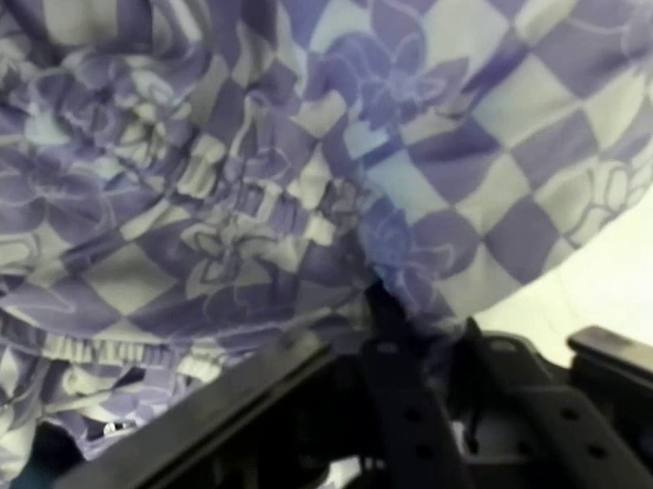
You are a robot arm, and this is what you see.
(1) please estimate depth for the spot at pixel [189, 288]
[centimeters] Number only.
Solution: 15.0
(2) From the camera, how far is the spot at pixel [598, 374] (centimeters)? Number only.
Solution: 11.7
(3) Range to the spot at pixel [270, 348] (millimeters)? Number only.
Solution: 123
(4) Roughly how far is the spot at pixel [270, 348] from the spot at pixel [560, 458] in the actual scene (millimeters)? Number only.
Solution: 59
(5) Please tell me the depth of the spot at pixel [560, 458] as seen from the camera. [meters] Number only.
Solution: 0.086
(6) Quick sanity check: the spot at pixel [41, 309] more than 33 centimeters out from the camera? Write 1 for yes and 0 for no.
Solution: 0
